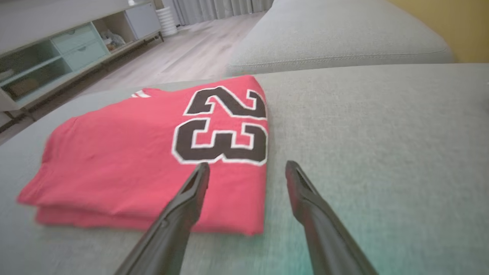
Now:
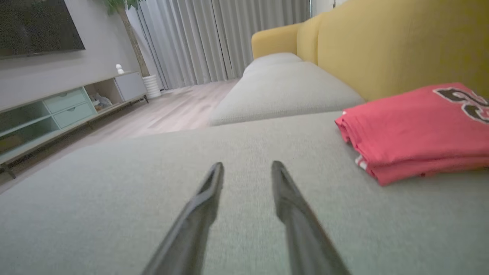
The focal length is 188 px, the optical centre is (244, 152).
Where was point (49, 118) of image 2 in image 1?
[61, 59]
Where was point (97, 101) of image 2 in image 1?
[109, 39]
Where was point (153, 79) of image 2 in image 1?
[167, 12]
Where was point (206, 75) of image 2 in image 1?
[227, 7]
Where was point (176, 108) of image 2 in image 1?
[193, 49]
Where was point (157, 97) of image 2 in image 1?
[173, 35]
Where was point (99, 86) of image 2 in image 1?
[110, 21]
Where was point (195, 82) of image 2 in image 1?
[215, 16]
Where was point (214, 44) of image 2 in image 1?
out of view
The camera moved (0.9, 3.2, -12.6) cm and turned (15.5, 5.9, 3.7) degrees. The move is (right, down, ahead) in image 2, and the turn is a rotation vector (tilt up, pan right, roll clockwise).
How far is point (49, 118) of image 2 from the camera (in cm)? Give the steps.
In image 1: (61, 59)
Lens distortion: too large to triangulate
Depth ≈ 164.1 cm
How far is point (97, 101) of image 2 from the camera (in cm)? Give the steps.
In image 1: (109, 39)
Lens distortion: too large to triangulate
Depth ≈ 224.4 cm
